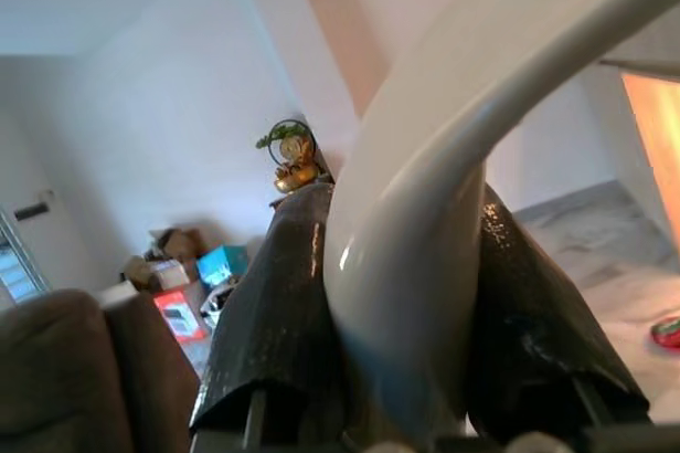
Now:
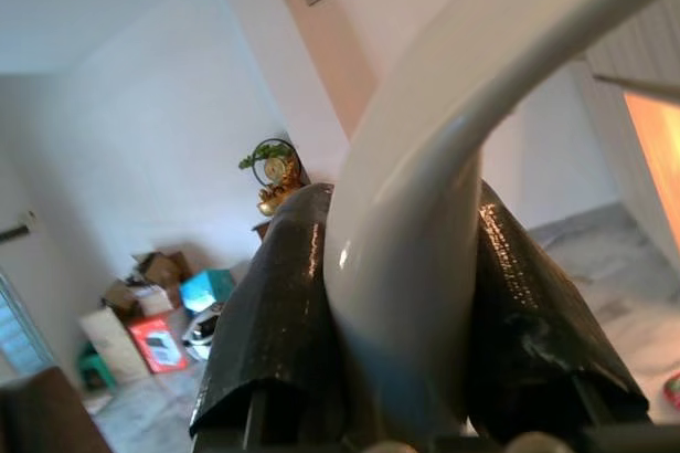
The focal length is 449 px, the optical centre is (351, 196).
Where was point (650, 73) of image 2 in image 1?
[647, 54]
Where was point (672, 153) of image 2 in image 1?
[664, 127]
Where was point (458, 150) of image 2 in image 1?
on the gripper
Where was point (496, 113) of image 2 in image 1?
on the gripper
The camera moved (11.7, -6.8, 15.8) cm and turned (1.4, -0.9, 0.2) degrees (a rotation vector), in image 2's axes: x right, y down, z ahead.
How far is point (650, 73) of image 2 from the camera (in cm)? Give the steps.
In image 1: (647, 54)
Lens distortion: small
Without the rotation = (647, 54) rotated by (-1.4, 0.9, -0.2) degrees = (654, 64)
Parallax in y = 64 - 73 = -9 px, too small to triangulate
Depth ≈ 97.0 cm
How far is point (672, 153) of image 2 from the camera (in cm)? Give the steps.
In image 1: (664, 127)
Lens distortion: small
Without the rotation = (664, 127) rotated by (-1.4, 0.9, -0.2) degrees = (673, 136)
Parallax in y = 136 - 153 = -17 px
Pixels from centre = 136 - 196 = -60 px
Depth = (focal length * move down - pixels from centre * move ahead) / parallax = (449 * (-6.8) - (-60) * 15.8) / (-17) = (-3053.2 - (-948)) / (-17) = -2105.2 / (-17) = 123.8 cm
